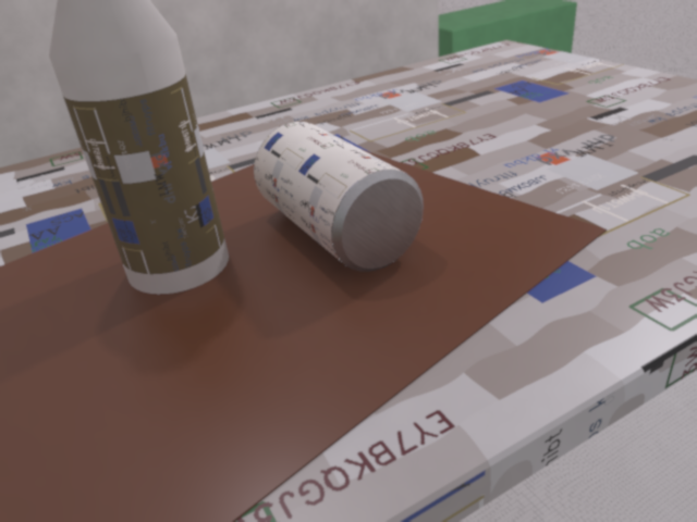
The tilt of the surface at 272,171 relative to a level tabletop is 64 deg.
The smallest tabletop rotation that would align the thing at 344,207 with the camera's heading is 28 deg.
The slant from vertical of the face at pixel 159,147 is 0 deg.
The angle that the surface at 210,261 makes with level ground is 90 deg.
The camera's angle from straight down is 57 deg.
